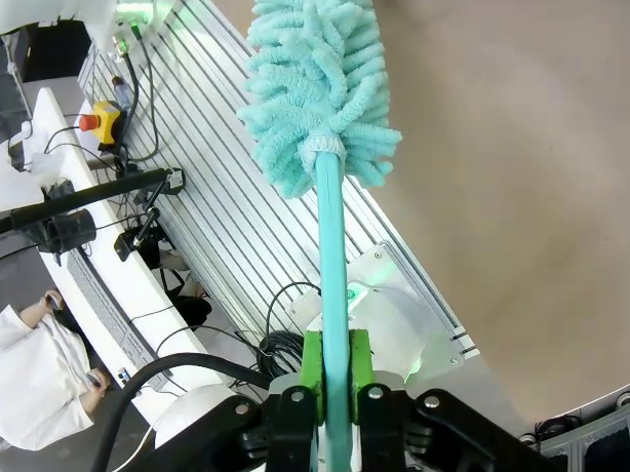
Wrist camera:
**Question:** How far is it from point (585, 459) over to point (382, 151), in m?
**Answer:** approx 1.574 m

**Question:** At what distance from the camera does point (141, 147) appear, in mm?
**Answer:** 749 mm from the camera.

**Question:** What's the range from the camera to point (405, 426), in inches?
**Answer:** The camera is 3.9 in from point (405, 426).

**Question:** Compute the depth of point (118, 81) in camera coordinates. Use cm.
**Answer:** I'd say 70.9 cm.

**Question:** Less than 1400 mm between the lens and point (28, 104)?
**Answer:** No

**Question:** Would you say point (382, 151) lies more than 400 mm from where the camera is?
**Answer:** No

